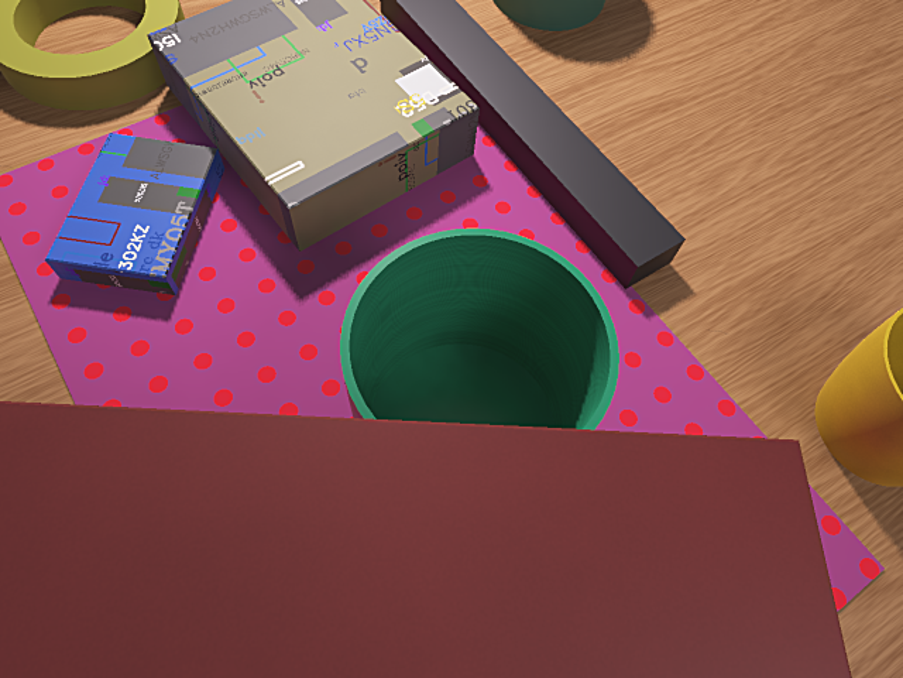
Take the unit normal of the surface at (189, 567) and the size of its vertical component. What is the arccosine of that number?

0°

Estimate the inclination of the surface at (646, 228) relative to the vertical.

90°

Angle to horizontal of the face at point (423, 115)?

0°

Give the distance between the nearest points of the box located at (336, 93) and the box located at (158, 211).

0.004 m

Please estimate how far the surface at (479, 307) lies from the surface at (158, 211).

0.177 m

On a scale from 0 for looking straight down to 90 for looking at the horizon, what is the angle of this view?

28°

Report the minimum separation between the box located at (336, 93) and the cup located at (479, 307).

0.083 m

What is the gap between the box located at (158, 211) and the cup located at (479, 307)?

0.114 m

